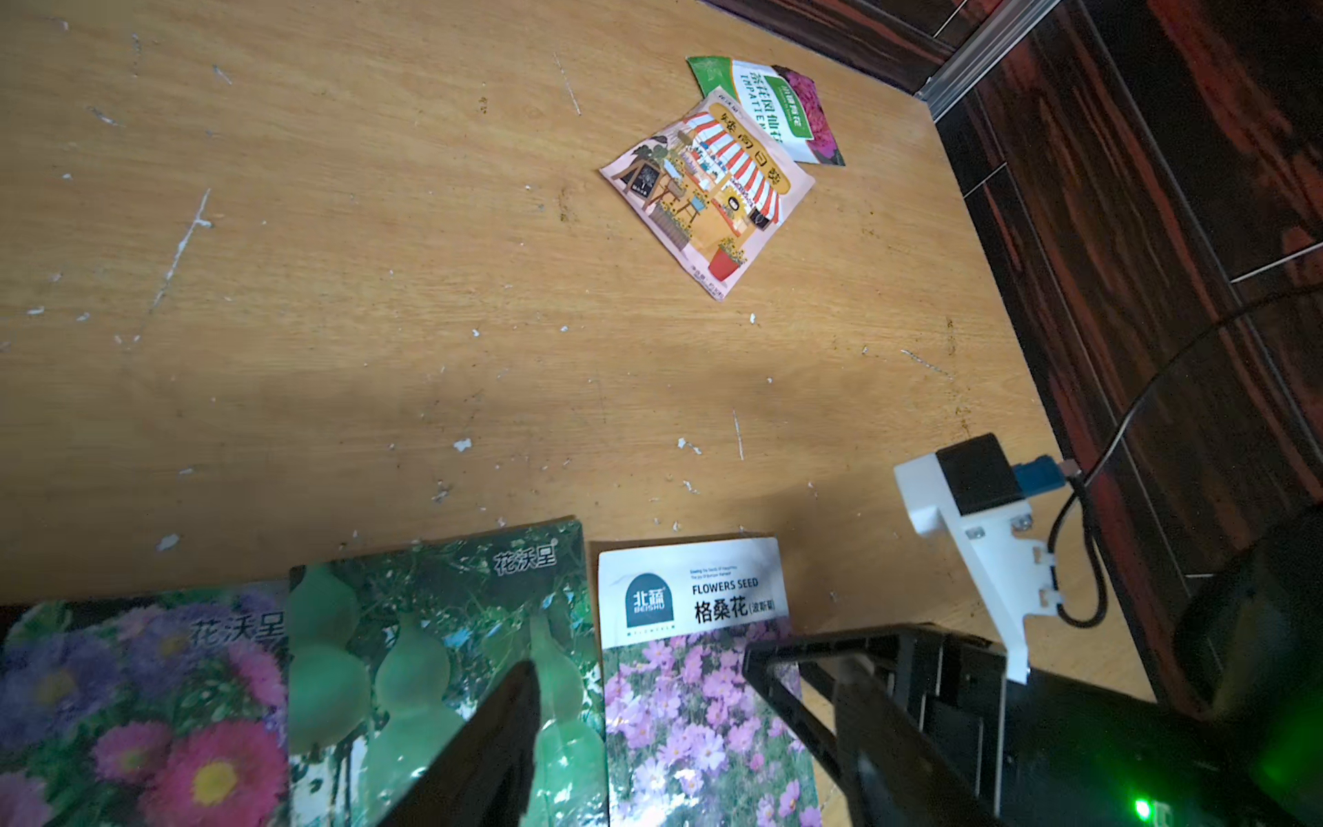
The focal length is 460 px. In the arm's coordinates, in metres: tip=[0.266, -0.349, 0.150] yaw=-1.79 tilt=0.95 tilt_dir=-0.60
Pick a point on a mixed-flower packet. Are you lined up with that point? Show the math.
Mixed-flower packet: pixel (705, 753)
Spot straight below the gripper: (534, 648)
Error right in the image ≈ 0.087 m
Error up in the image ≈ -0.045 m
Image right, in the arm's axes = (cos(yaw), sin(yaw)) = (cos(-1.79), sin(-1.79)) = (-0.217, -0.976)
Image up, in the arm's axes = (-sin(yaw), cos(yaw)) = (0.976, -0.217)
Move = error right × image right + error up × image up = 0.087 × (-0.217, -0.976) + (-0.045) × (0.976, -0.217) = (-0.063, -0.075) m
Goal = tip + move = (0.266, -0.349) + (-0.063, -0.075) = (0.203, -0.424) m
Length of the move = √((-0.063)² + (-0.075)²) = 0.098 m
Lined up (within 0.02 m)? 0.098 ≥ 0.02, so no
